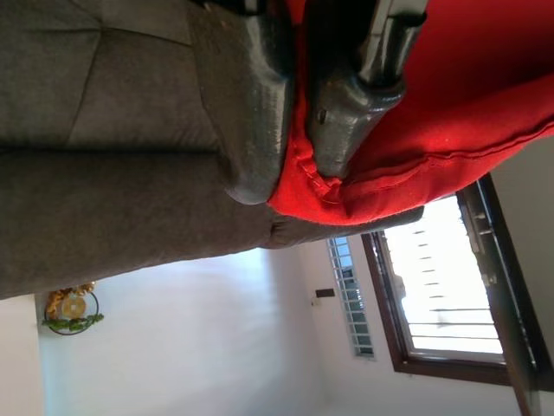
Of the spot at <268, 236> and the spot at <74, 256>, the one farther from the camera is the spot at <268, 236>.
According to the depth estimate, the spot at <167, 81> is 60.5cm from the camera.
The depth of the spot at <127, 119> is 57.6cm.
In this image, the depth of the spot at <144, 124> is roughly 59.7cm.
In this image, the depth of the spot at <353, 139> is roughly 6.3cm.
